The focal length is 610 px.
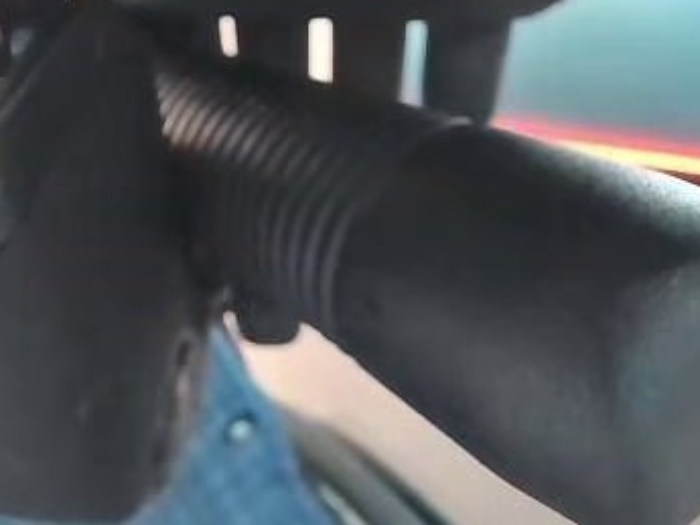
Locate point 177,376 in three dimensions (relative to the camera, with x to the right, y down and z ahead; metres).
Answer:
(-0.026, 0.017, 0.089)

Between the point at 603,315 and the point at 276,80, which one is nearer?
the point at 603,315

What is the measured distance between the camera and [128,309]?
7.6 cm

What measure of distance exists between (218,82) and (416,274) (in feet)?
0.140

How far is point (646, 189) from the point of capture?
7.3cm

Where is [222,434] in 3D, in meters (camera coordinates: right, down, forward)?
(-0.043, 0.057, 0.202)

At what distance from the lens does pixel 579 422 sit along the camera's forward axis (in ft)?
0.213

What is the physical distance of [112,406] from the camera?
0.256ft

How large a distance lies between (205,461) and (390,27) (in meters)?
0.155

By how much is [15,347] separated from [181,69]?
0.047 meters

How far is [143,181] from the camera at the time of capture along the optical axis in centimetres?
7.6

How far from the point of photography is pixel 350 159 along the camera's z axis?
7.7 centimetres

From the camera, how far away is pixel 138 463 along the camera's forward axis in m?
0.085

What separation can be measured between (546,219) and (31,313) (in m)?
0.058

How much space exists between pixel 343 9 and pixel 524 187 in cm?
3.0

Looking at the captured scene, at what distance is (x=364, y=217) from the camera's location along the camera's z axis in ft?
0.241

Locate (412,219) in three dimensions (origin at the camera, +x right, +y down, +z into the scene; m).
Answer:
(0.007, -0.005, 0.072)

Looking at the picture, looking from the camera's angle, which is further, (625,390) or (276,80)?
(276,80)

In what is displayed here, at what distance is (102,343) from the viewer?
0.242 ft

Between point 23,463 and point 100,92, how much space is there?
0.048 meters
